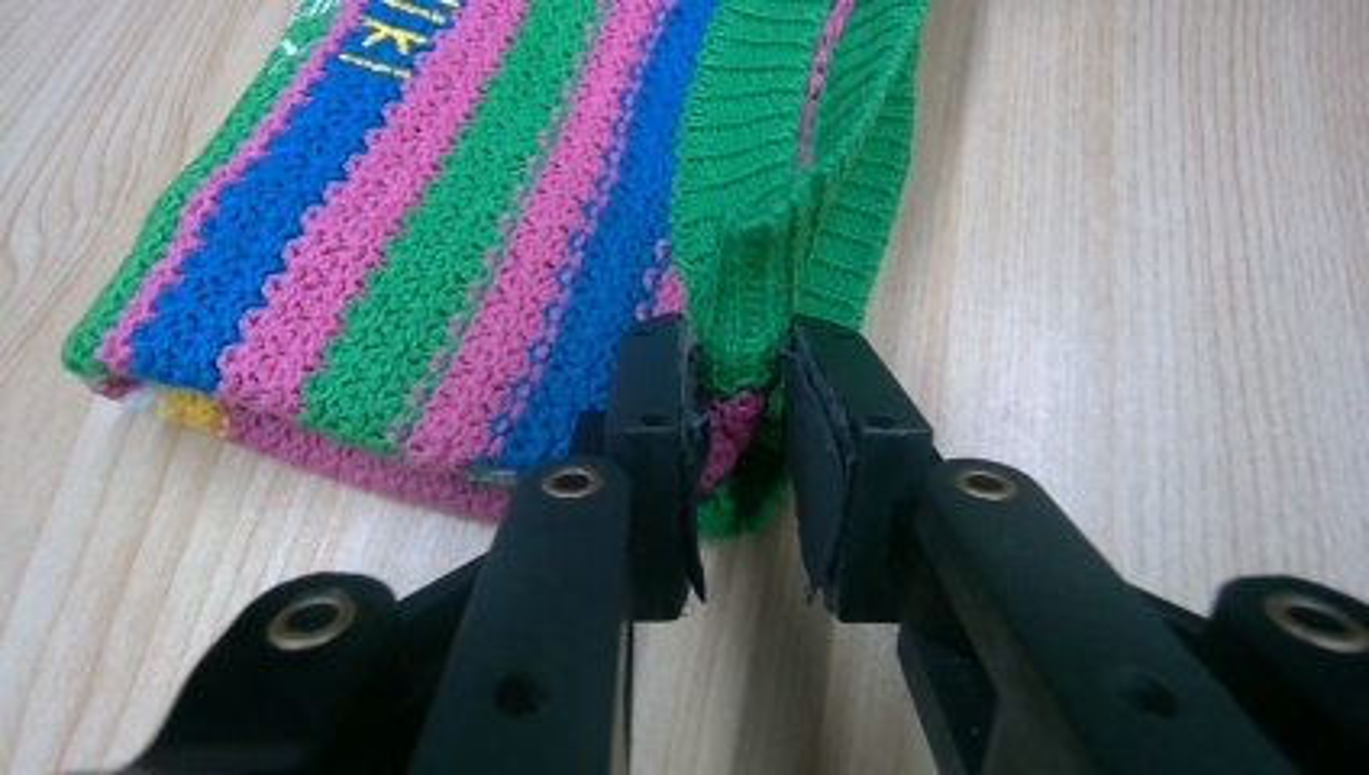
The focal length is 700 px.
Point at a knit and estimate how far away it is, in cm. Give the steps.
Position in the image: (495, 175)
Edges: (151, 214), (872, 272)
Apparent size = √((872 − 151)² + (272 − 214)²) = 723 px
Physical size ≈ 13.6 cm
Distance from the camera = focal length × physical size / apparent size = 700 × 13.6 / 723 = 13.2 cm
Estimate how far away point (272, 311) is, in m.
0.122
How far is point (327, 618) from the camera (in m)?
0.061
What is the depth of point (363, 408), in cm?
11.5
